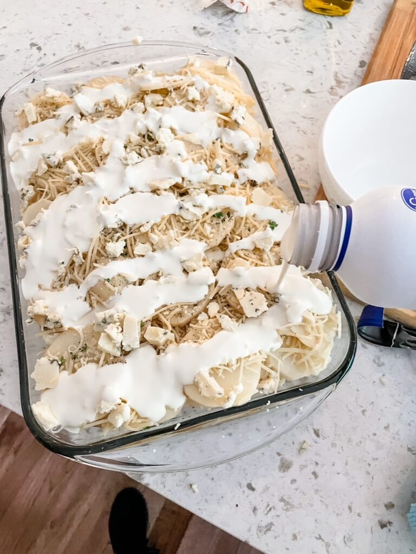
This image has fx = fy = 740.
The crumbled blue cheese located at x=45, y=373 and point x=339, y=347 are twenty-one centimetres apart.
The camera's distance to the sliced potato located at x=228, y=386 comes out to fifty centimetres.
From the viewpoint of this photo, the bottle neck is forty-three centimetres away.
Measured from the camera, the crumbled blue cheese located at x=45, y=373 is fifty-one centimetres away.
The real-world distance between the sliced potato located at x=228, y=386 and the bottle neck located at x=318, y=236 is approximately thirteen centimetres.
